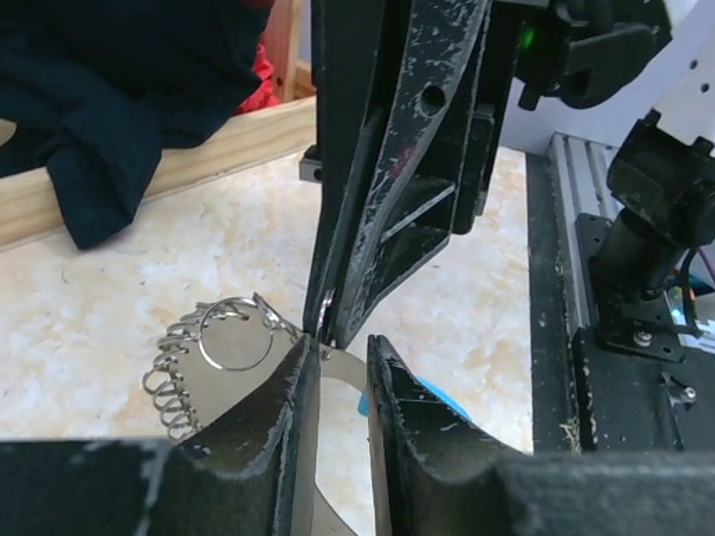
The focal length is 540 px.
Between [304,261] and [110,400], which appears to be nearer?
[110,400]

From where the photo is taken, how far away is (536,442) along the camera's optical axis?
378mm

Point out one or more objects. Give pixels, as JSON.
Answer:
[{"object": "metal band", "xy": [340, 363]}]

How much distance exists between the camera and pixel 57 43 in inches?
17.82

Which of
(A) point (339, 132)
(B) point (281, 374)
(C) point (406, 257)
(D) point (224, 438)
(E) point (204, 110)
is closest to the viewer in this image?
(D) point (224, 438)

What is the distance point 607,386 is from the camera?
409 millimetres

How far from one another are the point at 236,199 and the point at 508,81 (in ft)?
1.197

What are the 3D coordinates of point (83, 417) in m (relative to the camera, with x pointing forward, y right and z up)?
(0.320, -0.166, -0.090)

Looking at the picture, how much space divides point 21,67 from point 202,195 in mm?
176

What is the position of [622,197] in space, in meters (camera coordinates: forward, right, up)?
(0.451, 0.217, 0.057)

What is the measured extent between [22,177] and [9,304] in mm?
98

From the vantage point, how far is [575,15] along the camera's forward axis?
0.256 metres

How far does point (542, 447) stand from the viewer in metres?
0.376

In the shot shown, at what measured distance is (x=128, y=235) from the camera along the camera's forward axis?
0.453 metres

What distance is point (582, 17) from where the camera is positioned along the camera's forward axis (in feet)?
0.841

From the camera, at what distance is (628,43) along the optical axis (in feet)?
0.859

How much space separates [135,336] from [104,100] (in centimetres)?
19.7

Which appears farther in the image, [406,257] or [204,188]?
[204,188]
